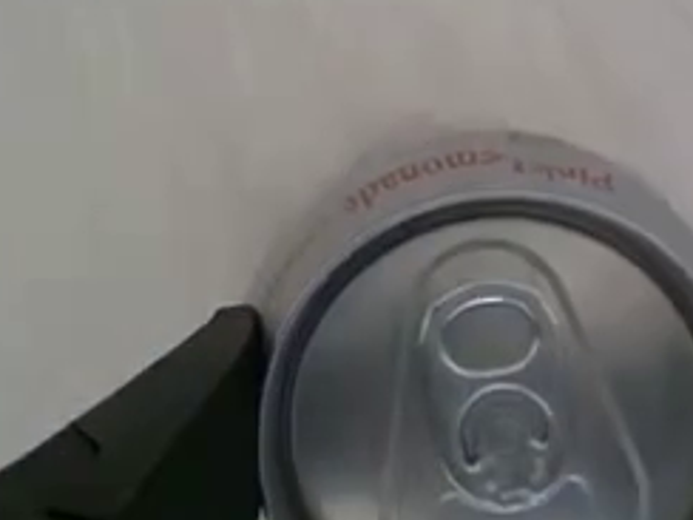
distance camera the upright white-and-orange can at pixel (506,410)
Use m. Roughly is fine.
0.10 meters
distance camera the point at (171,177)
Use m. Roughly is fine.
0.23 meters
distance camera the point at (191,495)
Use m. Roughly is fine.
0.07 meters
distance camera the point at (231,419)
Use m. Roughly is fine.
0.08 meters
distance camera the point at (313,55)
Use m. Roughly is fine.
0.22 meters
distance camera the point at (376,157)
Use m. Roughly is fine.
0.22 meters
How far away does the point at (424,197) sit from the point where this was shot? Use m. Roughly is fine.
0.10 meters
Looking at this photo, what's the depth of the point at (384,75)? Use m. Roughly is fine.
0.22 meters
